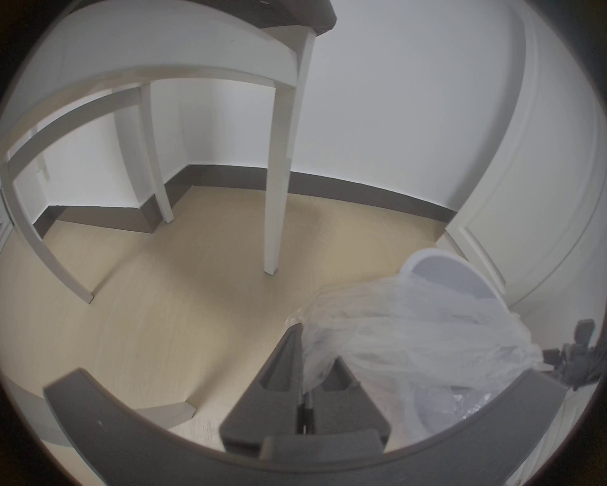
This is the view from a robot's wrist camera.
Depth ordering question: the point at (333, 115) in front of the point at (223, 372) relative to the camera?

No

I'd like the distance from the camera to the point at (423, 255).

15.0 centimetres

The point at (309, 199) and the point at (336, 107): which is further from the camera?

The point at (309, 199)

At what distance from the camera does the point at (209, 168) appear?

53.0 centimetres

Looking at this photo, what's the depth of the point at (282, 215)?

27.3 centimetres

